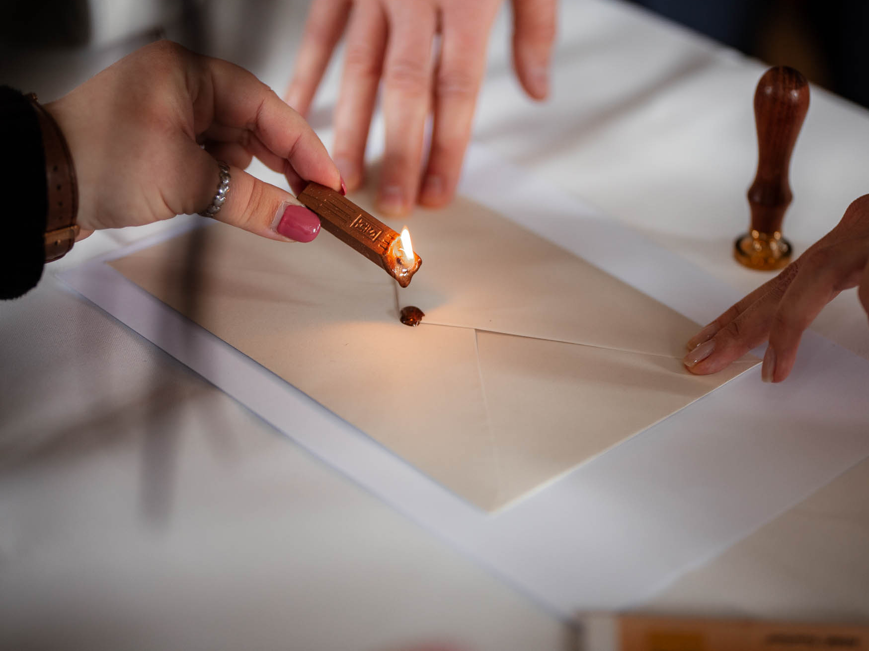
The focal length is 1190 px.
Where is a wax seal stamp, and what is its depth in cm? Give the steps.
Location: (773, 166)
Endpoints: (759, 268), (783, 67)
Span in the image = √((783 − 759)² + (268 − 67)²) = 202 px
Actual span ≈ 9.2 cm
Distance = focal length × actual span ÷ span in the image = 1190 × 9.2 ÷ 202 = 54.2 cm
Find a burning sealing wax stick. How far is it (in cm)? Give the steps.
Location: (363, 232)
Endpoints: (304, 188), (415, 271)
Span in the image = √((415 − 304)² + (271 − 188)²) = 139 px
Actual span ≈ 5.7 cm
Distance = focal length × actual span ÷ span in the image = 1190 × 5.7 ÷ 139 = 48.8 cm
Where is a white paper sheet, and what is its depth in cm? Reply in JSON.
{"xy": [623, 486], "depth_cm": 44.2}
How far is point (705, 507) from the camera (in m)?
0.437
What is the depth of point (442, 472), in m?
0.440
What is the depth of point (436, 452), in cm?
44.8
